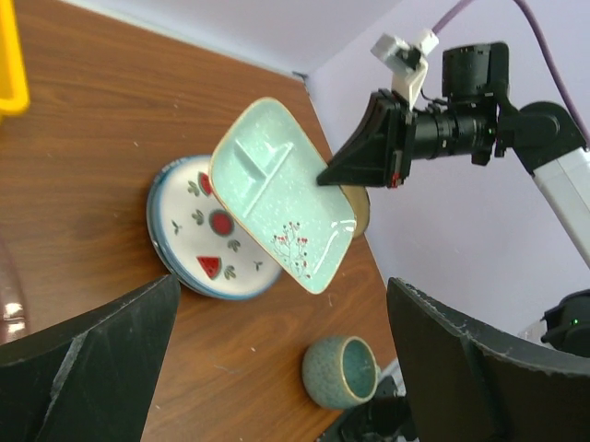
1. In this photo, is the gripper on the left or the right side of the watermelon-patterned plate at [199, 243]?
Right.
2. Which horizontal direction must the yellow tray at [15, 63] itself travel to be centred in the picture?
Right.
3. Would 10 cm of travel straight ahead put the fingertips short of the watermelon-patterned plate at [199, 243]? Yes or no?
Yes.
